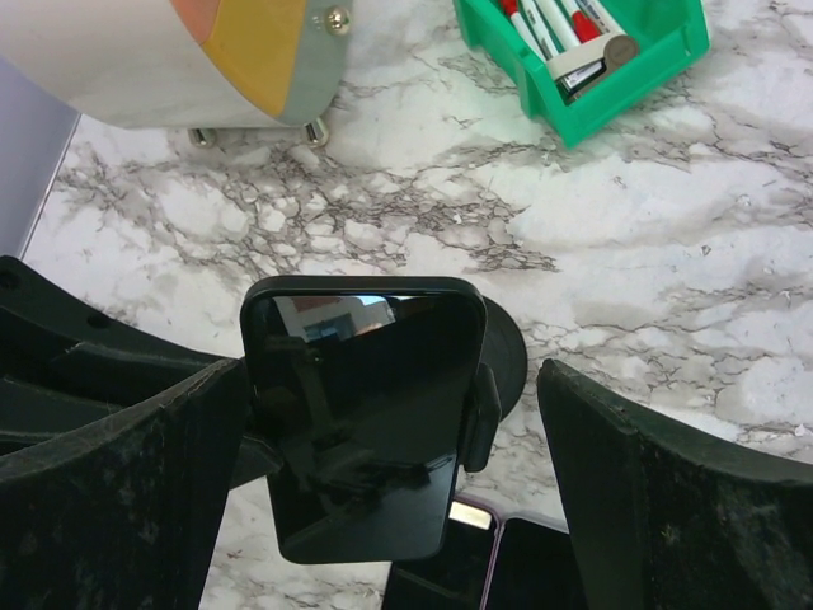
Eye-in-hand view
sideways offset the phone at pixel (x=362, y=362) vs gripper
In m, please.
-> 0.008m left
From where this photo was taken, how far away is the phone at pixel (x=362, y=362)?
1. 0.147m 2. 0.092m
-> 1.
